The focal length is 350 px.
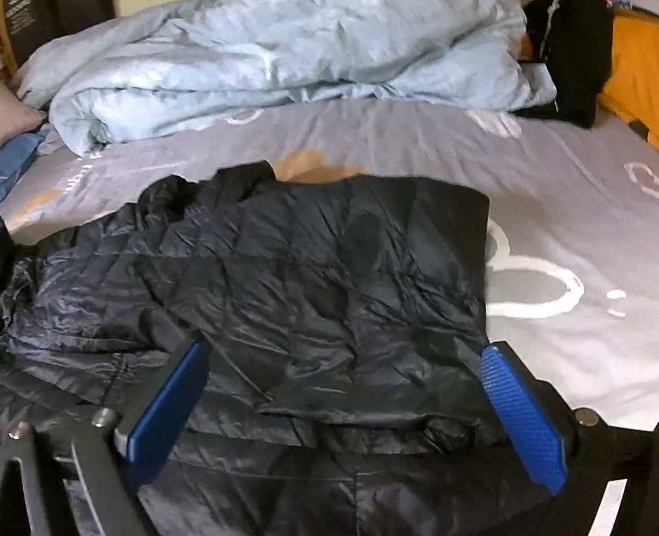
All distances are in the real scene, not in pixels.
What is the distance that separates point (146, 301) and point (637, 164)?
2.138ft

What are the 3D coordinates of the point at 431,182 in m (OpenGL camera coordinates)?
(0.077, 0.064, -0.248)

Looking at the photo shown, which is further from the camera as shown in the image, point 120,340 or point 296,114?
point 296,114

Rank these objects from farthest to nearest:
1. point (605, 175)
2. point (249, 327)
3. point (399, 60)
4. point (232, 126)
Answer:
1. point (232, 126)
2. point (399, 60)
3. point (605, 175)
4. point (249, 327)

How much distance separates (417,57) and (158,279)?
51.4cm

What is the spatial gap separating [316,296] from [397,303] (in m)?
0.055

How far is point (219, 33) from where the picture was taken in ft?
1.819

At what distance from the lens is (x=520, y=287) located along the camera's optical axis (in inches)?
9.51

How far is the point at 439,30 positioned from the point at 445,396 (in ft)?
1.768

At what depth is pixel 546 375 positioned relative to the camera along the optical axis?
187mm

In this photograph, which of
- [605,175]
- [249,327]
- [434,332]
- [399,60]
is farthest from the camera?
[399,60]

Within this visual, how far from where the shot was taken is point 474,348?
182mm

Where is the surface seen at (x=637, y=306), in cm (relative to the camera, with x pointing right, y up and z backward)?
(24.9, -3.7, -19.7)

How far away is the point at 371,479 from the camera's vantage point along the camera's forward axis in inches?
5.19

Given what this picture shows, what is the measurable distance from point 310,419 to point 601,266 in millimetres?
267

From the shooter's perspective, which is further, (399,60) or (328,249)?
(399,60)

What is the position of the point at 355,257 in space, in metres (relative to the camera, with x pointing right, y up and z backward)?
(0.018, 0.007, -0.236)

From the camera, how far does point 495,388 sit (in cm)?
10.0

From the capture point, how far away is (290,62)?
0.492 meters

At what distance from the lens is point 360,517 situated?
11.9 centimetres

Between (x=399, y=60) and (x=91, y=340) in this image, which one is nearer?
(x=91, y=340)

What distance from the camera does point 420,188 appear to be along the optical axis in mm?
243

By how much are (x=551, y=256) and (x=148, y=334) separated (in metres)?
0.339
